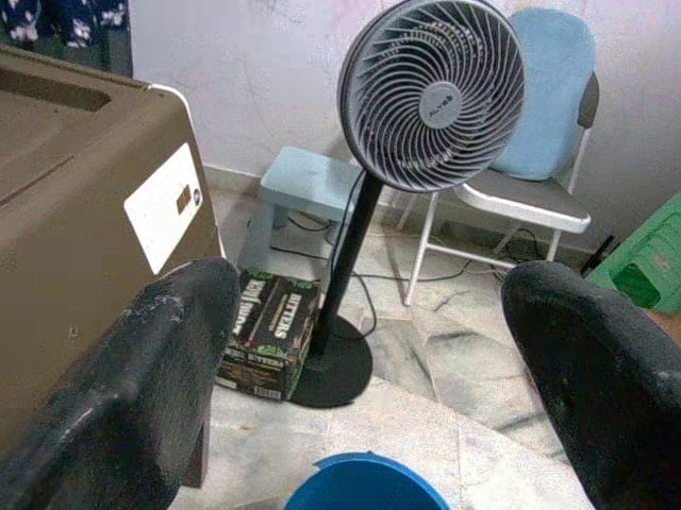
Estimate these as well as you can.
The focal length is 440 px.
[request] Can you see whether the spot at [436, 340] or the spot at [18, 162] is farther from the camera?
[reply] spot at [436, 340]
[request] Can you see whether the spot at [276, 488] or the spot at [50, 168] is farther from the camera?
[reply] spot at [276, 488]
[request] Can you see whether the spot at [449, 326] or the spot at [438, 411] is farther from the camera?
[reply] spot at [449, 326]
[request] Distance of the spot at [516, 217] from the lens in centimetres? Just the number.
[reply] 109.8
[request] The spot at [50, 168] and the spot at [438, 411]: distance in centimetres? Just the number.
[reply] 96.5
